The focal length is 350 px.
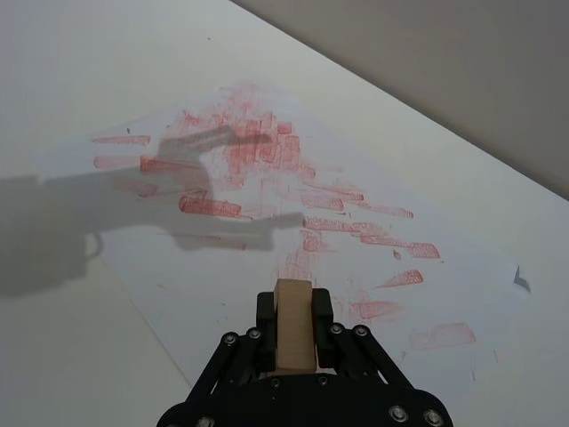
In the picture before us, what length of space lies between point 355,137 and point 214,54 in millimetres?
170

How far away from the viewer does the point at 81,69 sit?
338 mm

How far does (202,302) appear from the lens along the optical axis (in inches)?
9.00

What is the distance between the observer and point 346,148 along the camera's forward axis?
301mm

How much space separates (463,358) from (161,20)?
42.8 centimetres

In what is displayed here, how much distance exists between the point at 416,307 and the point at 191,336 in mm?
147

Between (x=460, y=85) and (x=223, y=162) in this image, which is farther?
(x=460, y=85)

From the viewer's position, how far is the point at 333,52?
38.9 centimetres

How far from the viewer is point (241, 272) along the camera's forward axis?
0.240m

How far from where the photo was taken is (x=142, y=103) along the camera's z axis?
1.032ft

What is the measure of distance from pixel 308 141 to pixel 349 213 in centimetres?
7.7

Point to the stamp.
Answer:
(292, 325)

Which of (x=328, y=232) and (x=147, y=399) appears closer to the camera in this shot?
(x=147, y=399)

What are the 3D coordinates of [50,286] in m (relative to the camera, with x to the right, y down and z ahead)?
(-0.156, 0.049, 0.231)

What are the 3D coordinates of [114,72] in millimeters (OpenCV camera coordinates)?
(-163, -136, 334)

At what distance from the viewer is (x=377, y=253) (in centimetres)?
25.2

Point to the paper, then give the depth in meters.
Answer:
(221, 253), 0.246 meters

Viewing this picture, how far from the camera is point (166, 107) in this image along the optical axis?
12.42 inches

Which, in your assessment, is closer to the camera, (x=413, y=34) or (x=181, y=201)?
(x=181, y=201)
